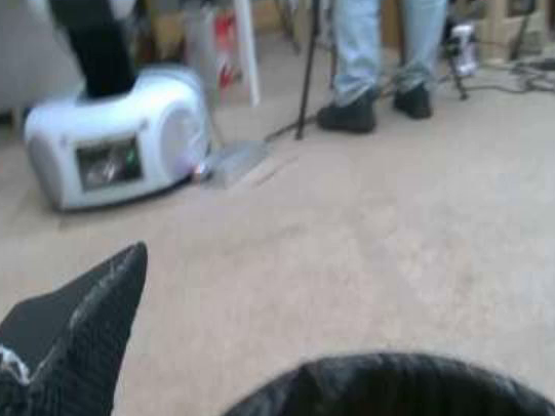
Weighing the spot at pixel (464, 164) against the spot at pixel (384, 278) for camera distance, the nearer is the spot at pixel (384, 278).
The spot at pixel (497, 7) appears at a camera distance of 7.5ft.
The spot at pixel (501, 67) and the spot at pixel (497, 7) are 0.7ft apart.
